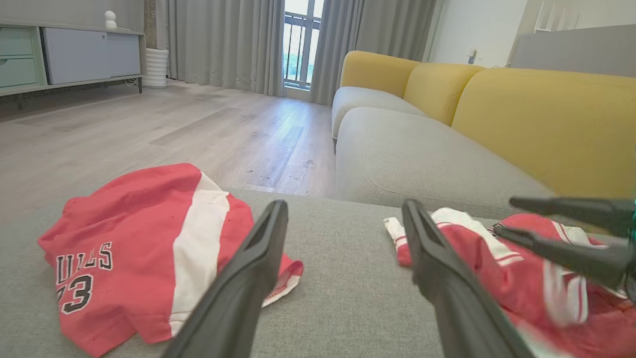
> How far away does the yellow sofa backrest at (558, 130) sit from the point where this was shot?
approx. 0.81 m
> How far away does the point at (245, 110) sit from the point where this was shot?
approx. 2.67 m
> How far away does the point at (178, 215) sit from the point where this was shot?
approx. 0.29 m
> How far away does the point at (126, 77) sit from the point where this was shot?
approx. 2.42 m
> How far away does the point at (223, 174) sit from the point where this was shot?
approx. 1.36 m
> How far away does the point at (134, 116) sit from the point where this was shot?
approx. 2.01 m
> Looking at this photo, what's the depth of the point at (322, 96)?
approx. 3.64 m
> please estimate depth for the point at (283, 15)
approx. 3.36 m
